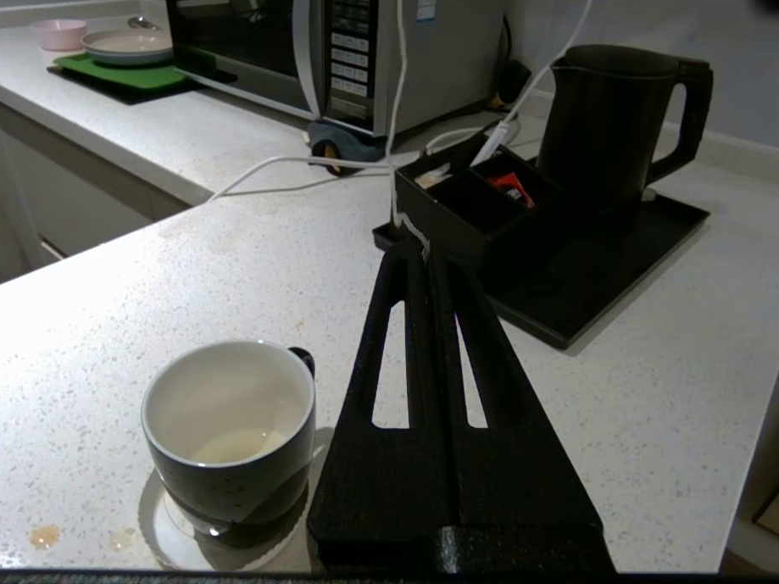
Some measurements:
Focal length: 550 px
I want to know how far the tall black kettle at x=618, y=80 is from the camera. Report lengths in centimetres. 55 cm
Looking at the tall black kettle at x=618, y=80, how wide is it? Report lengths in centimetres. 18 cm
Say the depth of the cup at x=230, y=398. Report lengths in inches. 13 in
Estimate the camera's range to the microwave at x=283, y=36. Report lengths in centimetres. 79 cm
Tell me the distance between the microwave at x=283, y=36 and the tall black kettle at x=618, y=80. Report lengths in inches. 19 in
